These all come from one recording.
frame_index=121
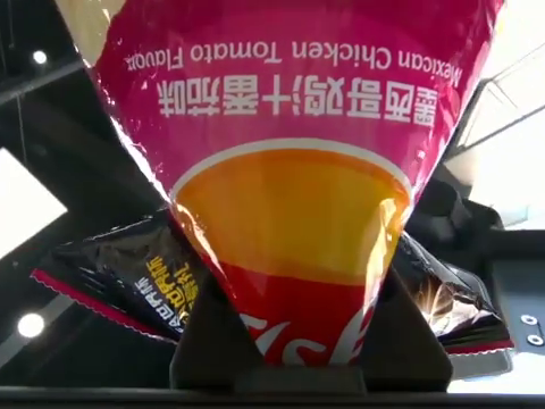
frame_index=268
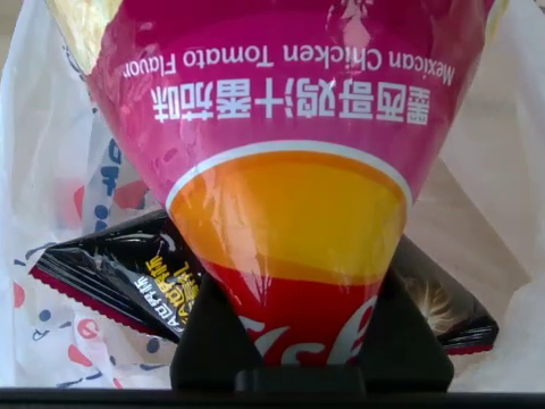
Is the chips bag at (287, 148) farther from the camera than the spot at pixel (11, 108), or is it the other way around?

the spot at pixel (11, 108)

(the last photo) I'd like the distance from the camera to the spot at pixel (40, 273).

11.4 centimetres

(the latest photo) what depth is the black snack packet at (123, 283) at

11.3 centimetres

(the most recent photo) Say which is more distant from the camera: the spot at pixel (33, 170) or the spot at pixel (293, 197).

the spot at pixel (33, 170)

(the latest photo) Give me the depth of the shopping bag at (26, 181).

17.0 centimetres

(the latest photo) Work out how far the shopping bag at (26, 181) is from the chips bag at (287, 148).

16.2 centimetres

